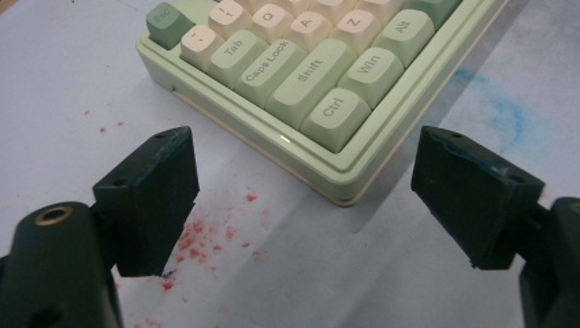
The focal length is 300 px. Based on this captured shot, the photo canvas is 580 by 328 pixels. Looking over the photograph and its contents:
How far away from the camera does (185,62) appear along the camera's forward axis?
14.3 centimetres

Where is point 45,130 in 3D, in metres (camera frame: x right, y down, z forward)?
(-0.157, -0.022, 0.189)

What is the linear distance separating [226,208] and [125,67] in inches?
5.34

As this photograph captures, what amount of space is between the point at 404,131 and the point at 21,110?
0.818ft

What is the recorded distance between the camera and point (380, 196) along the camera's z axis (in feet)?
0.394

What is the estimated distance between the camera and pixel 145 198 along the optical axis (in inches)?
2.85

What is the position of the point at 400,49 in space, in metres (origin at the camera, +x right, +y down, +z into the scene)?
(0.043, -0.045, 0.117)

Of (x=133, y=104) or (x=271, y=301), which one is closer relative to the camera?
(x=271, y=301)

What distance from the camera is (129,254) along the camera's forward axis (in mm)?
73

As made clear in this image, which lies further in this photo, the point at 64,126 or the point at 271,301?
the point at 64,126

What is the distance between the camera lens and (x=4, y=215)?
0.164 m

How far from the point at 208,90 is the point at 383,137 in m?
0.080

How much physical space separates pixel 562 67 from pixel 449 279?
10.4cm

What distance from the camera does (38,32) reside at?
9.84 inches

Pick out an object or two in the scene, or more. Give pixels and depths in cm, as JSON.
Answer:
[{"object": "Ctrl key", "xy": [333, 114], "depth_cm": 10.8}]

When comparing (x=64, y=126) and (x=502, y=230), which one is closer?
(x=502, y=230)

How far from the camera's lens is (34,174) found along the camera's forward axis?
17.3 centimetres

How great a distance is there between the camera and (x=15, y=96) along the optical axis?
0.214 metres
